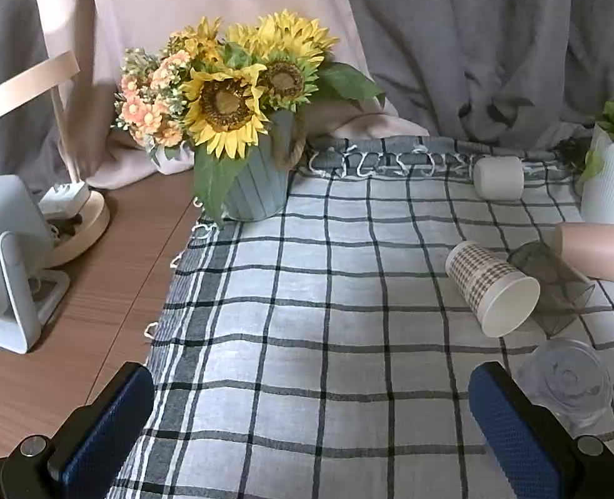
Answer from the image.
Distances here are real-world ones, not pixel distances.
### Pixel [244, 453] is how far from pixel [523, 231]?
0.448 metres.

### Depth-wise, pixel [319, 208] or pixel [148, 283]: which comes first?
Pixel [148, 283].

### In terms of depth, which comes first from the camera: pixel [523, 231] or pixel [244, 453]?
Pixel [244, 453].

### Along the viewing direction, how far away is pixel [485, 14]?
0.436 metres.

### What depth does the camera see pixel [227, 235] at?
0.518 metres.

